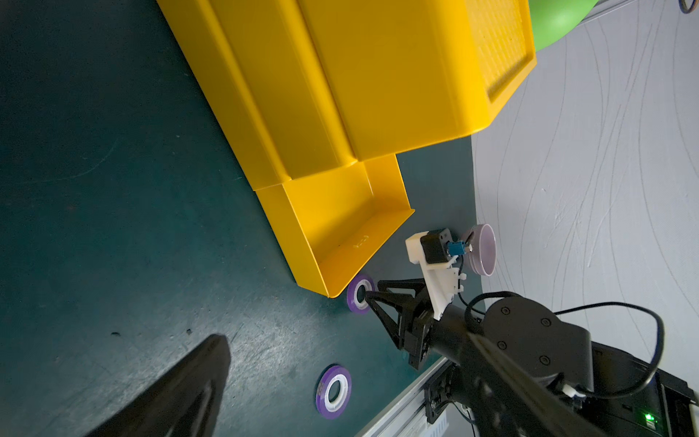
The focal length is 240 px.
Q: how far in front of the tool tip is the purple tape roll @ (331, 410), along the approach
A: 10.4cm.
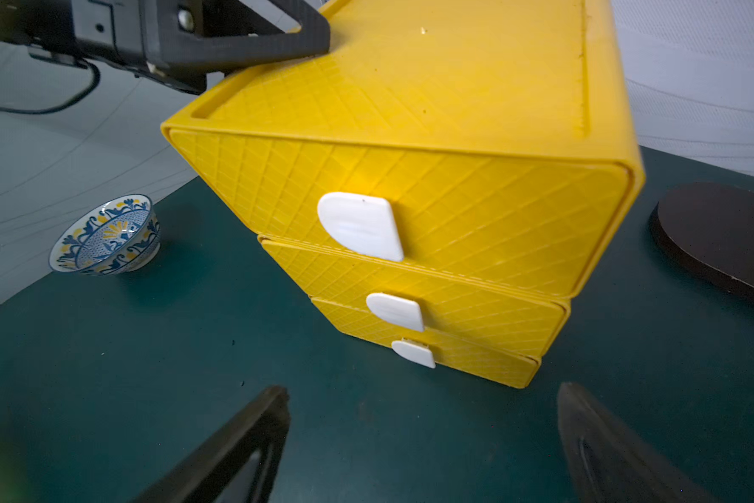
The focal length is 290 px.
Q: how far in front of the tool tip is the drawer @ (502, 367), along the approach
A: 9.7cm.
